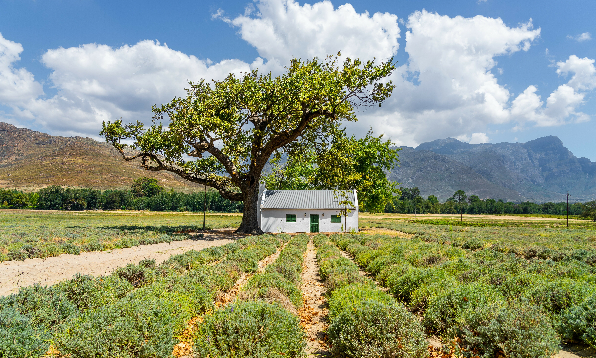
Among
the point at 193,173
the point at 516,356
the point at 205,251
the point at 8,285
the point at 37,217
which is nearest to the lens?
the point at 516,356

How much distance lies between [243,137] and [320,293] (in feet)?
50.0

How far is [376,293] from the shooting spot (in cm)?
563

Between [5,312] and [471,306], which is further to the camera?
[471,306]

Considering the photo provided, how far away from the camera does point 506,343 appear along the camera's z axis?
3475mm

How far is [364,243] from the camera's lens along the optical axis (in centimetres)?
1784

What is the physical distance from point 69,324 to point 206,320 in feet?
6.01

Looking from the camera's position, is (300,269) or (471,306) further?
(300,269)

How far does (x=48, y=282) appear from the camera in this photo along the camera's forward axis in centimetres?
743

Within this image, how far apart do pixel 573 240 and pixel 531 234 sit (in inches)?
238

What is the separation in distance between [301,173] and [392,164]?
1317 centimetres

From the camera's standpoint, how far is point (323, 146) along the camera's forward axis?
908 inches

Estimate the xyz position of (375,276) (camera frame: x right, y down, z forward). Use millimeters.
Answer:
(2470, 3095, 8852)

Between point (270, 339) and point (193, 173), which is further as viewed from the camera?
point (193, 173)

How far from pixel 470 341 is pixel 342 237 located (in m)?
17.5

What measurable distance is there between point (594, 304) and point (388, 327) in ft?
10.7

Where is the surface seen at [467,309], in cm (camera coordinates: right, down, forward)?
(277, 213, 456)

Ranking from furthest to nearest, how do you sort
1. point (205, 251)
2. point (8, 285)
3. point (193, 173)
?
point (193, 173) > point (205, 251) > point (8, 285)

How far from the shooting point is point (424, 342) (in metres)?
3.79

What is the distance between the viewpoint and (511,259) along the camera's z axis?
9.32 metres

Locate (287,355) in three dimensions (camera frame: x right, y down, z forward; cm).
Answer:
(-14, 233, 370)

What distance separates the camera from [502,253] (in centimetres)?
1186

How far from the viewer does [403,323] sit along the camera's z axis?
3926 mm
